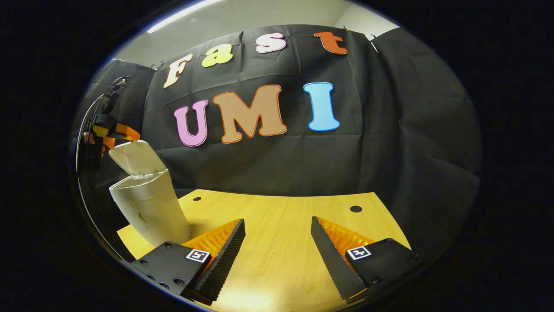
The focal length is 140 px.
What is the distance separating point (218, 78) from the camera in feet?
2.178

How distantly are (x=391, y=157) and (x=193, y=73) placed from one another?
140.4cm

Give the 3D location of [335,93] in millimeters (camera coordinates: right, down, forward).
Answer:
(323, -439, 585)

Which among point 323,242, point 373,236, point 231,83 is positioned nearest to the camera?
point 323,242

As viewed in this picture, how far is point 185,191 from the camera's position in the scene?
0.832 metres

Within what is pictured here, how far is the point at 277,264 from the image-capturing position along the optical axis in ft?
1.006

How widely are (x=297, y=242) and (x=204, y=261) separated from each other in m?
0.403

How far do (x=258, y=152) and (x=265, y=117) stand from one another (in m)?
0.217

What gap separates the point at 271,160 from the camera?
764mm

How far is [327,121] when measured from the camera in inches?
25.24

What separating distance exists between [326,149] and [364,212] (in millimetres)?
397

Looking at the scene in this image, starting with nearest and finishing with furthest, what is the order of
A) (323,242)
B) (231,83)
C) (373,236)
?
(323,242) → (373,236) → (231,83)

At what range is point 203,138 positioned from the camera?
779 millimetres

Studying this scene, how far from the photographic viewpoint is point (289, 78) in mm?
605

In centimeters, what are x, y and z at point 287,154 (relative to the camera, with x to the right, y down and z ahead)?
(8.2, -8.7, 73.7)

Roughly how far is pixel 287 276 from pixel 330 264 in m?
0.283

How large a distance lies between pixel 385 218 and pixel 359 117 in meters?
0.564

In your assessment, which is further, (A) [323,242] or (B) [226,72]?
(B) [226,72]

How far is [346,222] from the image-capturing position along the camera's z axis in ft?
1.470

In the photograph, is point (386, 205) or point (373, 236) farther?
point (386, 205)

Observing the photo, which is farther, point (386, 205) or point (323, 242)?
point (386, 205)

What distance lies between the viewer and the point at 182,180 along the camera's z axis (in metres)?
0.873

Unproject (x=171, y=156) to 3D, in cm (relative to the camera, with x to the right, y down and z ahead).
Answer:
(-69.7, -10.4, 80.3)
